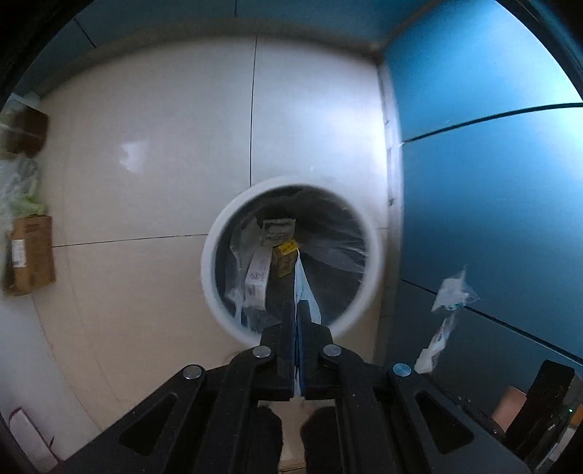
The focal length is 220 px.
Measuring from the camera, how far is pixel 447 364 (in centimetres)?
38.0

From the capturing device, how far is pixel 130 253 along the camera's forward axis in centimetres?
48.3

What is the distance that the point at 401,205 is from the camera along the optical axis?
565 mm

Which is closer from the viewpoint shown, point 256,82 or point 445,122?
point 445,122

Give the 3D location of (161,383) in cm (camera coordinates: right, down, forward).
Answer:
(-43.5, 44.9, 55.6)

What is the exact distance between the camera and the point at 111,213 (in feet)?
1.480

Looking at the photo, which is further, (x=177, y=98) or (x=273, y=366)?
(x=177, y=98)

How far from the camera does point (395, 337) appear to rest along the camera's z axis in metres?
0.608

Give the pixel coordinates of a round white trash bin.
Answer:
[210, 266]

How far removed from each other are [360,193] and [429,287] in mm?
320

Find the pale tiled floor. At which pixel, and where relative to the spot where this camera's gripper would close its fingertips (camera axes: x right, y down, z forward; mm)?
(146, 164), offset (-375, -255, 326)

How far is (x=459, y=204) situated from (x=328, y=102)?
0.443 metres

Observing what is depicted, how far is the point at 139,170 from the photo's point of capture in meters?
0.454

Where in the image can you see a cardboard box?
(31, 253)

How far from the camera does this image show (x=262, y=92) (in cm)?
49.1

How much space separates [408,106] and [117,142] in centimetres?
80.4

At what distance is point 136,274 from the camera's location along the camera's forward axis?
0.495 metres

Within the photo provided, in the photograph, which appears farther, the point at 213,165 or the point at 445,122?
the point at 213,165

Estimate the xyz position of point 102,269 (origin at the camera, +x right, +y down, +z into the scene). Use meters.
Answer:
(-0.540, 0.058, 0.464)

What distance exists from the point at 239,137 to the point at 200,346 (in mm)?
586
